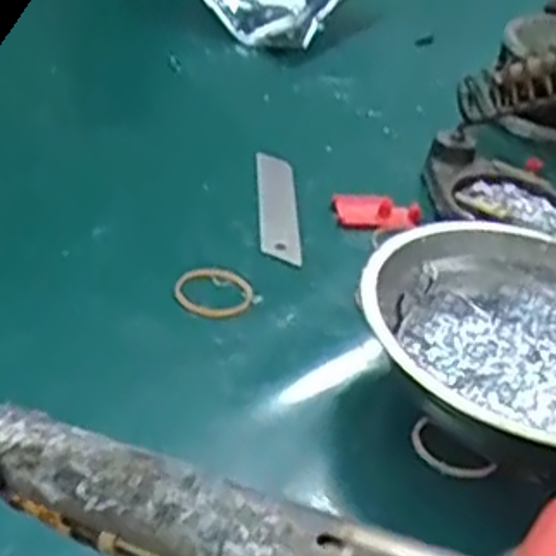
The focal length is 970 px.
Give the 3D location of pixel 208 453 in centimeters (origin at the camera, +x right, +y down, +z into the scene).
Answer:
(-2.5, 6.3, 34.5)

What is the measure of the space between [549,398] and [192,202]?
20.7 cm

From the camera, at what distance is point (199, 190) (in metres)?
0.494

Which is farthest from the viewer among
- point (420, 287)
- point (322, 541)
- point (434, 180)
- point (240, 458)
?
point (434, 180)

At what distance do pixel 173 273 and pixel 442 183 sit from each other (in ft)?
0.516

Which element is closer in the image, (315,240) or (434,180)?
(315,240)

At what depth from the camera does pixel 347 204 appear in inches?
19.16

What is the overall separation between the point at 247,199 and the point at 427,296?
0.412ft

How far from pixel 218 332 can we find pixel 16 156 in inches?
7.24

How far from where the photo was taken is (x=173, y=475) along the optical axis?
0.133 m

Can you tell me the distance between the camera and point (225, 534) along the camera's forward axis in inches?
4.90

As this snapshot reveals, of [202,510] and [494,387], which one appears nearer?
[202,510]

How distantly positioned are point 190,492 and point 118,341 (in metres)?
0.259

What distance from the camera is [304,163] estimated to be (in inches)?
20.61

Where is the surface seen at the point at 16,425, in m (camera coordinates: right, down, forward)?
(-0.040, 0.023, 0.148)

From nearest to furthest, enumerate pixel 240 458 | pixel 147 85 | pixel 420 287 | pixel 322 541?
pixel 322 541, pixel 240 458, pixel 420 287, pixel 147 85

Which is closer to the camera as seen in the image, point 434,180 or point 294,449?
point 294,449

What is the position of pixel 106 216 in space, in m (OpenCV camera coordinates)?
(-0.083, -0.030, 0.472)

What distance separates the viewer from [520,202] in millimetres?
495

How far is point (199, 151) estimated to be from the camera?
530 millimetres

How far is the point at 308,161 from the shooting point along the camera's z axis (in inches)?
20.64

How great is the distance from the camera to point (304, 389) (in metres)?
0.369

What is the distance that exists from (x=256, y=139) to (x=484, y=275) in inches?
7.32
